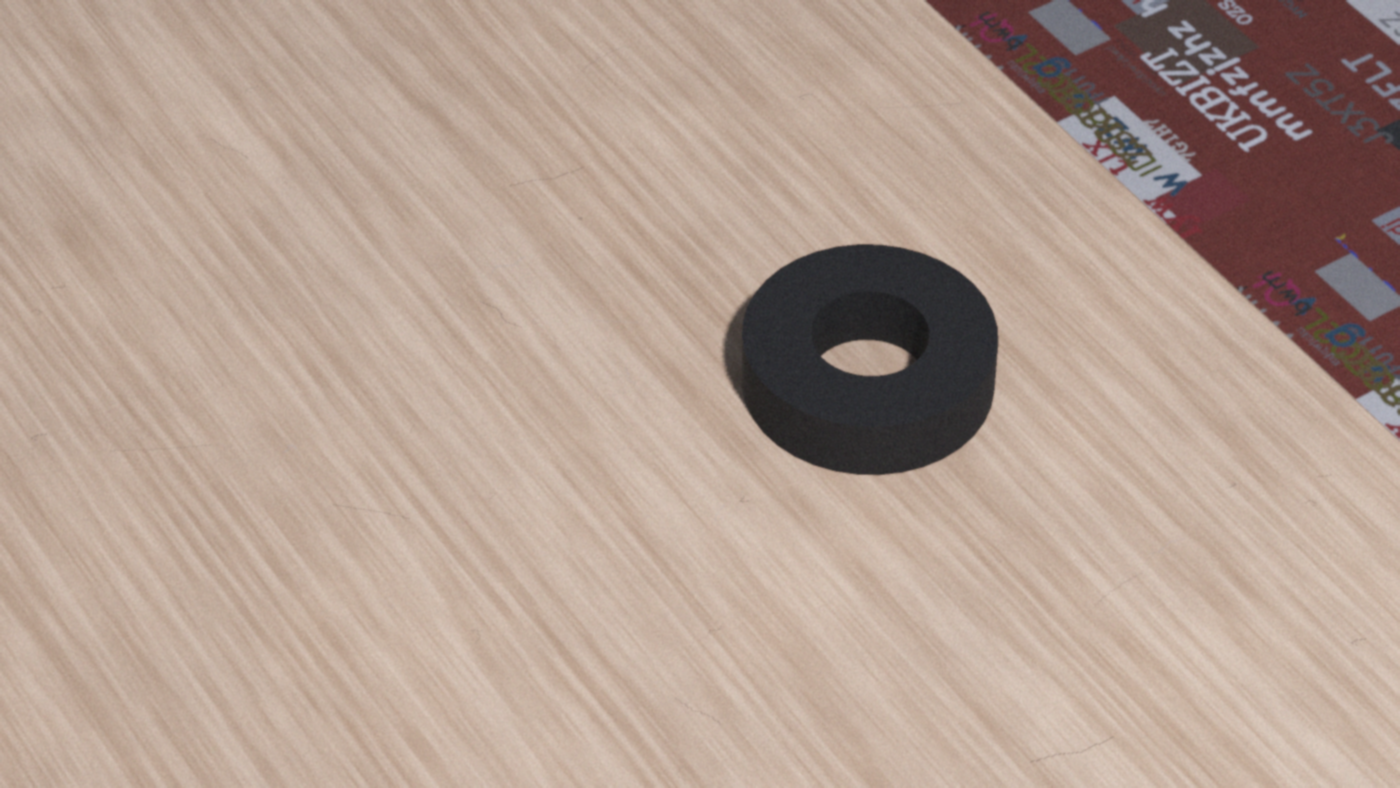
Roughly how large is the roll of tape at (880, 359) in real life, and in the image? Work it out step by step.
Physical size ~ 6.8 cm
Edge pixels: (742, 359), (996, 359)
Size in the image = 996 - 742 = 254 px
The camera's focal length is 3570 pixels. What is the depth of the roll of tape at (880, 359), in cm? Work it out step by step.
Depth = focal length * physical size / size in the image = 3570 * 6.8 / 254 = 95.6 cm
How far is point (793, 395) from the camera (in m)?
0.945
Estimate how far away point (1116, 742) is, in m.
0.888
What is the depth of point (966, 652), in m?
0.908
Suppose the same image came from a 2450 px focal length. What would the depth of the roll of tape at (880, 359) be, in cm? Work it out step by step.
Depth = focal length * physical size / size in the image = 2450 * 6.8 / 254 = 65.6 cm
